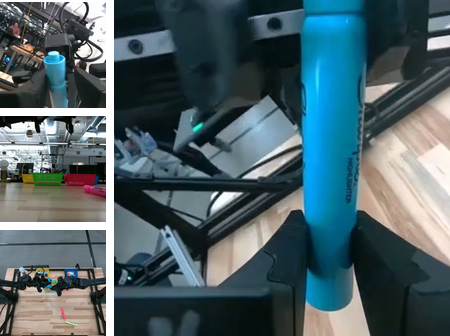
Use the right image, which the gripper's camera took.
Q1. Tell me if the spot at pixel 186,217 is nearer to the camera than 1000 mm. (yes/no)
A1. Yes.

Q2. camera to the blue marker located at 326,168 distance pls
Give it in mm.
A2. 83 mm.

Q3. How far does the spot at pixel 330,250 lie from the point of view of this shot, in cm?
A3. 9 cm.

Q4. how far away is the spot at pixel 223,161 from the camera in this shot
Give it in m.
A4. 2.74 m.

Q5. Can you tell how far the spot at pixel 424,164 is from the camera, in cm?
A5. 45 cm.

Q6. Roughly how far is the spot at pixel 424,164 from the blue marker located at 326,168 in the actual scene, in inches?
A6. 17 in.

